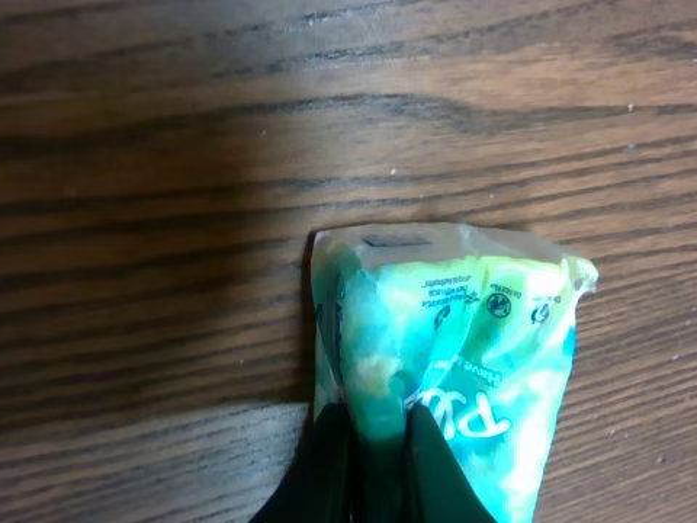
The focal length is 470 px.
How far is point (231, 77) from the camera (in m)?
0.080
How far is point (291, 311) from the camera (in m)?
0.096
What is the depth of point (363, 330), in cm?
7.9
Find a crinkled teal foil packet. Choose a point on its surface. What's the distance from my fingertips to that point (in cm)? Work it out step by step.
Where the fingertips would meet: at (368, 429), depth ≈ 9.5 cm
Crinkled teal foil packet: at (447, 297), depth ≈ 8.5 cm
Ahead = object depth - fingertip depth = 8.5 - 9.5 = -1.0 cm
Right of the fingertips ≈ 1.4 cm
Down from the fingertips ≈ -2.8 cm
Distance = √(ahead² + right² + down²) = √((-1.0)² + 1.4² + (-2.8)²) = 3.3 cm
